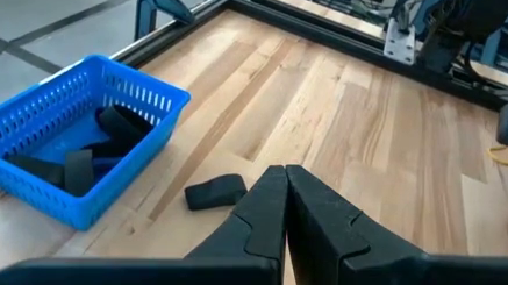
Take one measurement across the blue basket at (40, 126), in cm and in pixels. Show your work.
True span ~ 14.9 cm
Edges: (10, 193), (126, 66)
Span in the image = sqrt((126 - 10)**2 + (193 - 66)**2) = 172 px
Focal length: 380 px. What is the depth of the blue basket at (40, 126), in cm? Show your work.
Depth = focal length * true span / span in the image = 380 * 14.9 / 172 = 32.9 cm
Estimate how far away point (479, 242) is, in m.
0.367
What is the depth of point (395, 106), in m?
0.537
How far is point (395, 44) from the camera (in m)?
0.656
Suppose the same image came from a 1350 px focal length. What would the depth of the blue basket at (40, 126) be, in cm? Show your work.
Depth = focal length * true span / span in the image = 1350 * 14.9 / 172 = 116.9 cm
